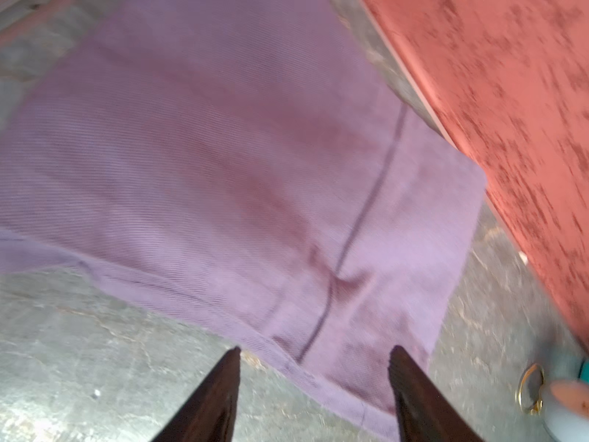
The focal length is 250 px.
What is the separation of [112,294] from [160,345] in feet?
0.145

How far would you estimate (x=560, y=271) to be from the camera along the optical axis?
0.357 m

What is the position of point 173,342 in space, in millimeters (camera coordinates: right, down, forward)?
(-83, 79, 181)

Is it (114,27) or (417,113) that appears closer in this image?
(114,27)

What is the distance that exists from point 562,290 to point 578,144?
0.969ft

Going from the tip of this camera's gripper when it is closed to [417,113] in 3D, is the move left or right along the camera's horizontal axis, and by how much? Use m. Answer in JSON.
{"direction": "right", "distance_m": 0.131}

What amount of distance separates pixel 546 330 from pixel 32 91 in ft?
2.138

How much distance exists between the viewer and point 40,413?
0.157 meters

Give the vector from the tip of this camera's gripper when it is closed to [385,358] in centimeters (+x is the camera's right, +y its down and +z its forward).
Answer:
(8.3, 7.8, 14.4)

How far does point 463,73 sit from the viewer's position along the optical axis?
252 mm

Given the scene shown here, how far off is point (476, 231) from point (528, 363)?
22.9 cm

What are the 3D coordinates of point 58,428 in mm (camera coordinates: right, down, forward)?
(-138, 115, 159)

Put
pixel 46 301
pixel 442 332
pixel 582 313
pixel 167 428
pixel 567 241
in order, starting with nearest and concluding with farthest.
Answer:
pixel 167 428 → pixel 46 301 → pixel 442 332 → pixel 567 241 → pixel 582 313

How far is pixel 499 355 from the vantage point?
323mm

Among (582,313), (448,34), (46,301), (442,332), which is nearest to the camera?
(46,301)

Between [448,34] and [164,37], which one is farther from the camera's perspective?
[448,34]

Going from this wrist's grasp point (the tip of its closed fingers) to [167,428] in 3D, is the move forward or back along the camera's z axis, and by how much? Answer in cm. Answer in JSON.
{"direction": "back", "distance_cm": 3.0}

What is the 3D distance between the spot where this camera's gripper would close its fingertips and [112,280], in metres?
0.143

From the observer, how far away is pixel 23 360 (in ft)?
0.506

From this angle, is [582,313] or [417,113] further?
[582,313]

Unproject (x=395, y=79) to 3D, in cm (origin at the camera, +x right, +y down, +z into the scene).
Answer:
(11.1, -14.3, 25.9)

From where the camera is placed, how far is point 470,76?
0.250 metres

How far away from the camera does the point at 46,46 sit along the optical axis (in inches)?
6.28

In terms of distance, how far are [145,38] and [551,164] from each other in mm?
403

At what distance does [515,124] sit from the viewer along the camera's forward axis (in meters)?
0.252

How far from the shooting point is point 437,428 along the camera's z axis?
0.189ft

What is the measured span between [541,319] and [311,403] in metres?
0.410
